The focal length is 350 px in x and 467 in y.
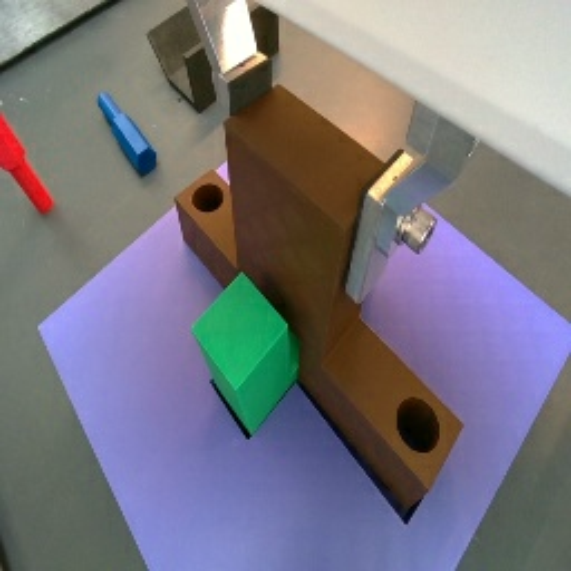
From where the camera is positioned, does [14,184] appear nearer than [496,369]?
No

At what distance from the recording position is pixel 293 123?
0.141m

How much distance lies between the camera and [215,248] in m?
0.208

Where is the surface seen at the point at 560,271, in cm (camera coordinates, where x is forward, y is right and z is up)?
(27.3, 22.3, 1.0)

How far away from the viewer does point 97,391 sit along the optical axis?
0.197 metres

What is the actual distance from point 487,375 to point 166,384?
17.8 centimetres

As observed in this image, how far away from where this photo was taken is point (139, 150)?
0.327 meters

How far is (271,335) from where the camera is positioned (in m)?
0.147

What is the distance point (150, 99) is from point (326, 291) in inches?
13.36

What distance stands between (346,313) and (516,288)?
12.0 cm

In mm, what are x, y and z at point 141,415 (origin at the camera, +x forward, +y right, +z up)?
(191, -75, -53)

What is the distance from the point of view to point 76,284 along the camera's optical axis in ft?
0.966

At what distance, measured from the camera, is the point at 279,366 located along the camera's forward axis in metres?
0.165

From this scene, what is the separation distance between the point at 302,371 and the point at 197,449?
0.063 m

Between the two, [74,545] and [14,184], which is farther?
[14,184]

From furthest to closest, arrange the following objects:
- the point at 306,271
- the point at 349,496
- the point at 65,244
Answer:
the point at 65,244
the point at 349,496
the point at 306,271

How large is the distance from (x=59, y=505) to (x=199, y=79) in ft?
0.990

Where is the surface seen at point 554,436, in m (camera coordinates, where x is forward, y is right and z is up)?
(0.225, 0.179, -0.072)

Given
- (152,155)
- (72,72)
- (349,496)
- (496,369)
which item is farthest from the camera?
(72,72)

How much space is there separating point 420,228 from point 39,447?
26.8 cm

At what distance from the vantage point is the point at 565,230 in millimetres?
288

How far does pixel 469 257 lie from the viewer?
0.720 ft

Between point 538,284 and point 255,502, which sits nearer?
point 255,502
